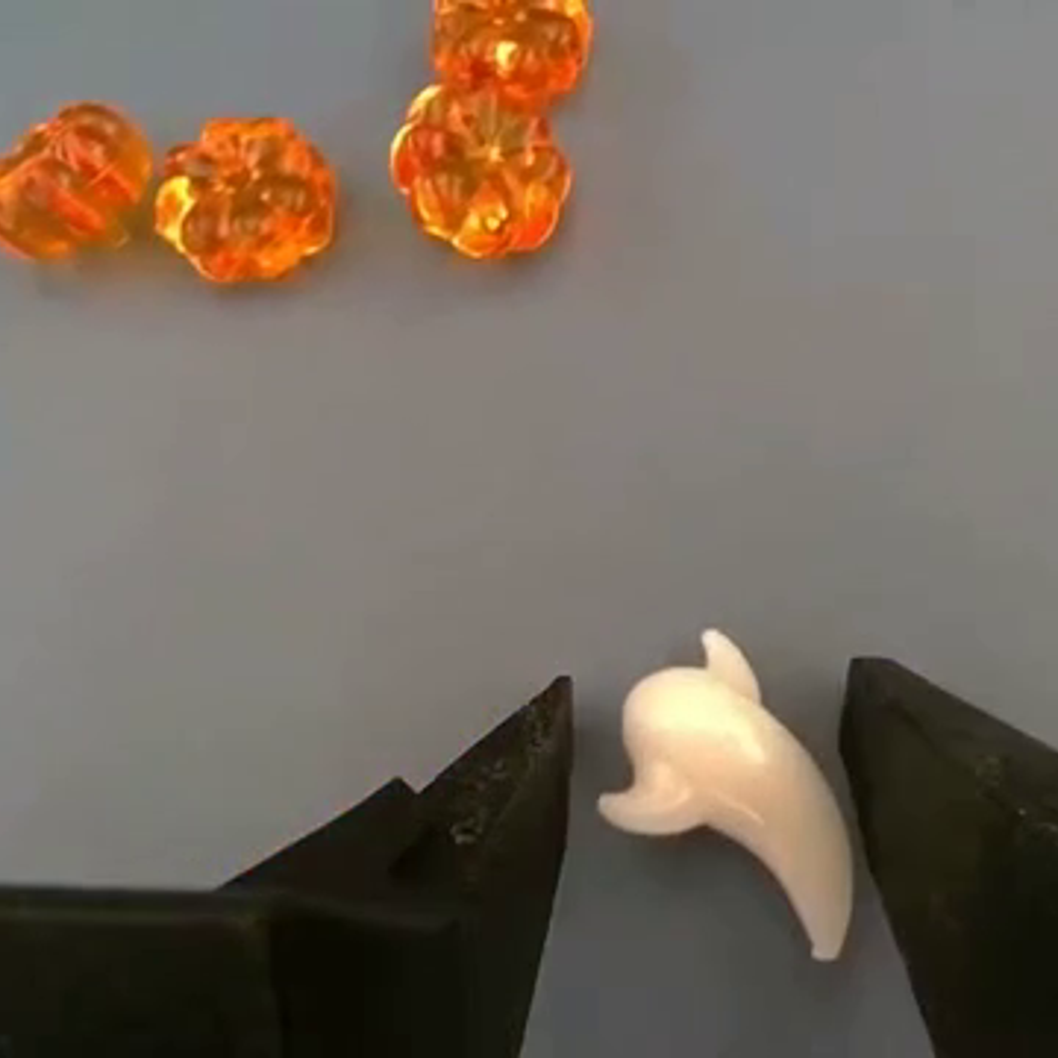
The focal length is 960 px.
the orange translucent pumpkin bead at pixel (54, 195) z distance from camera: 12.6cm
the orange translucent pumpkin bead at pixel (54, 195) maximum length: 2.4cm
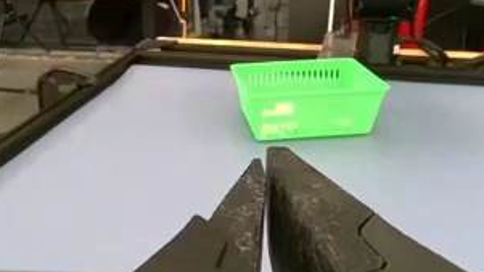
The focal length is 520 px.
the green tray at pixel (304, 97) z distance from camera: 52.8cm
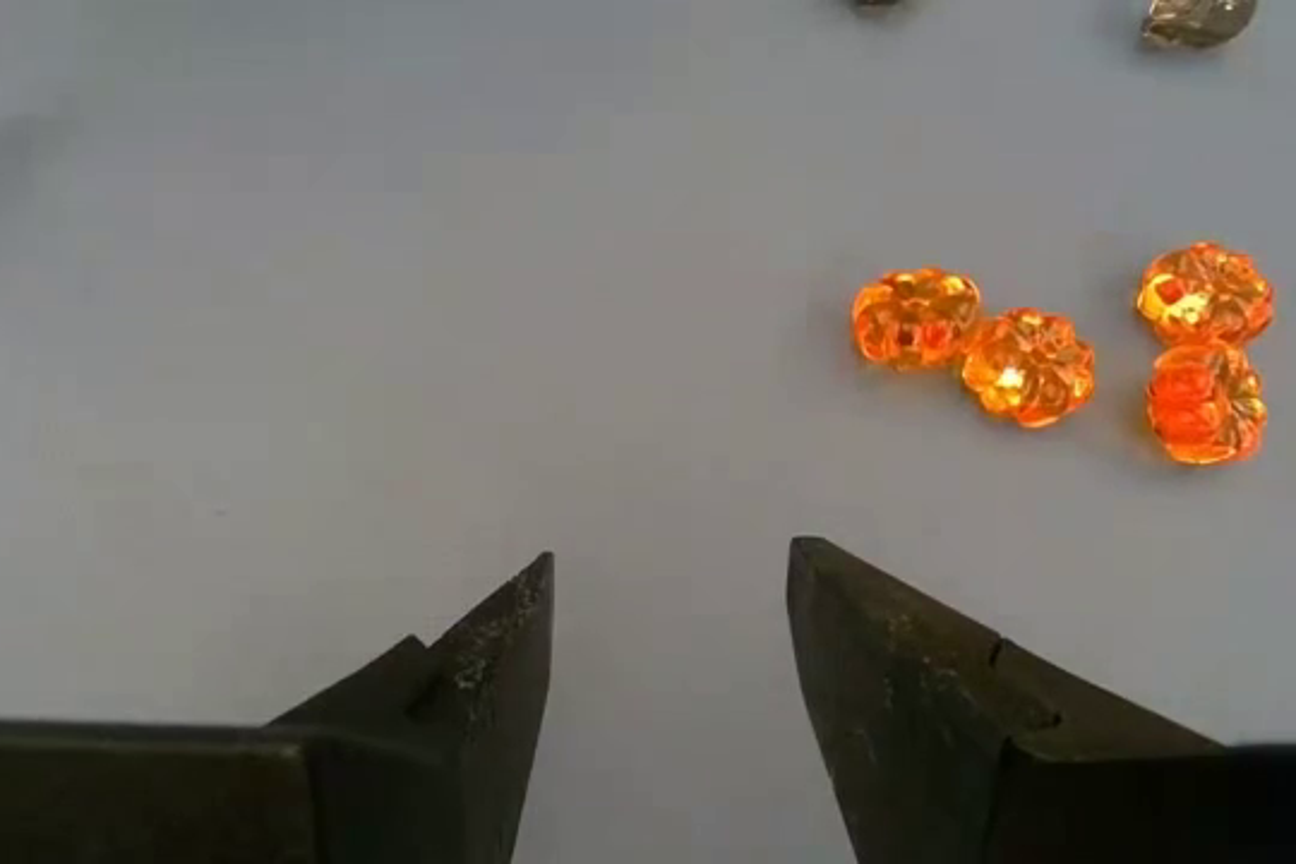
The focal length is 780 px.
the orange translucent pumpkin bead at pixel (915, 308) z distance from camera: 16.0cm
